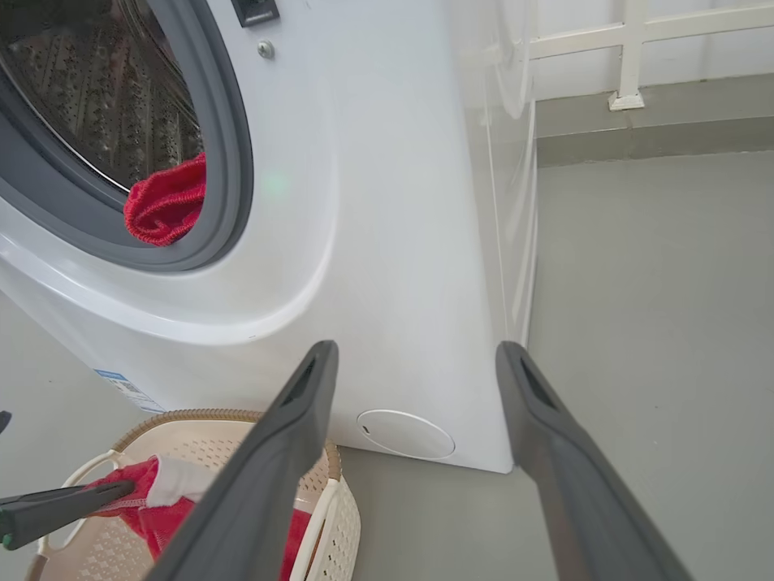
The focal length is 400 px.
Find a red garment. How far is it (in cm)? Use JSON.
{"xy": [163, 204], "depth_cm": 31.0}
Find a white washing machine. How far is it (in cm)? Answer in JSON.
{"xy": [348, 98], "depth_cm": 18.1}
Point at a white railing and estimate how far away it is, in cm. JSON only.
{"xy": [625, 35], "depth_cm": 75.0}
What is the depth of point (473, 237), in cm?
21.4
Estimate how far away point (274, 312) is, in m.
0.337
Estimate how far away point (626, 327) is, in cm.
52.6
